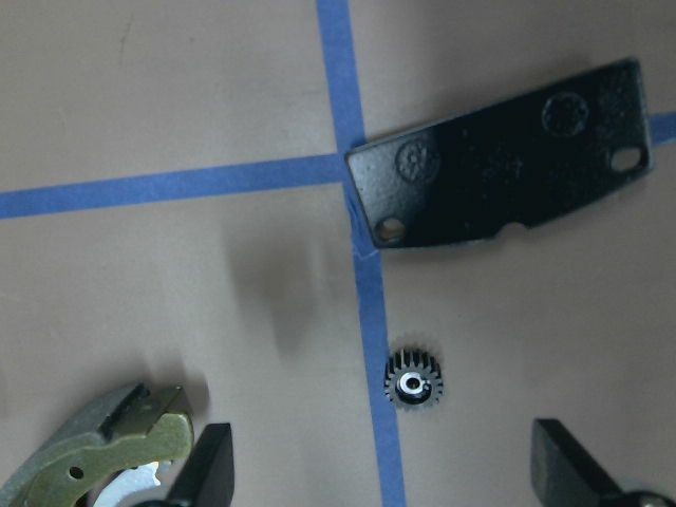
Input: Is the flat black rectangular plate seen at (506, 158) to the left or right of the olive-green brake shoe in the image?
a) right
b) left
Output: a
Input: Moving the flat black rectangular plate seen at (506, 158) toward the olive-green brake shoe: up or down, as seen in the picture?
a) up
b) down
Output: b
